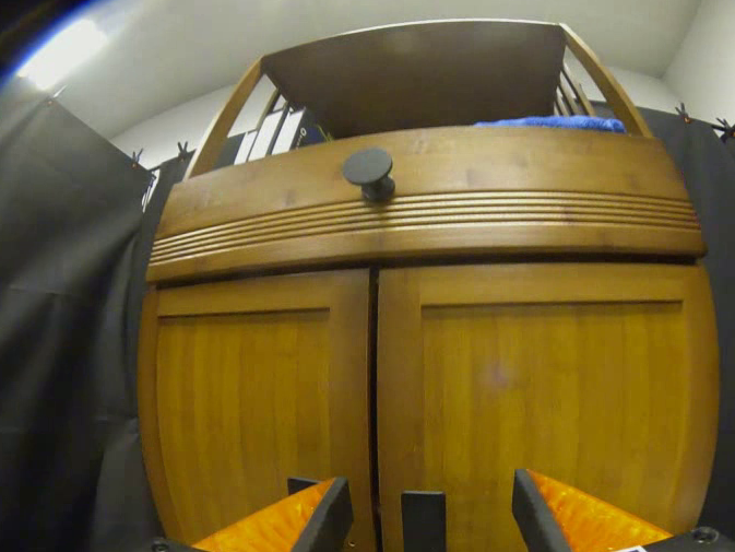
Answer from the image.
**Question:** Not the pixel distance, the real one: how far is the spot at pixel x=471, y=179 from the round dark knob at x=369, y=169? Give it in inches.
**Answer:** 3.6

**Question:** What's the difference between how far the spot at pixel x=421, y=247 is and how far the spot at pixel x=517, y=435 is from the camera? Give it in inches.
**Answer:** 2.6

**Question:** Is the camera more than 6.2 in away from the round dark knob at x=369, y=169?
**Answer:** Yes

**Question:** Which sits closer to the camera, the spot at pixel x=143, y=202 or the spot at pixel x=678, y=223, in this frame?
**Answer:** spot at pixel x=678, y=223

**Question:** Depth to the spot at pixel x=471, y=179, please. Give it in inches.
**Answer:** 11.6

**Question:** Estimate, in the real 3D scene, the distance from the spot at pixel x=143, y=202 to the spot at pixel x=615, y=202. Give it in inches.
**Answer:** 56.7

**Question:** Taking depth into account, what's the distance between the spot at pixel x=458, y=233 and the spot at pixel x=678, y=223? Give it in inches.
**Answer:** 8.2

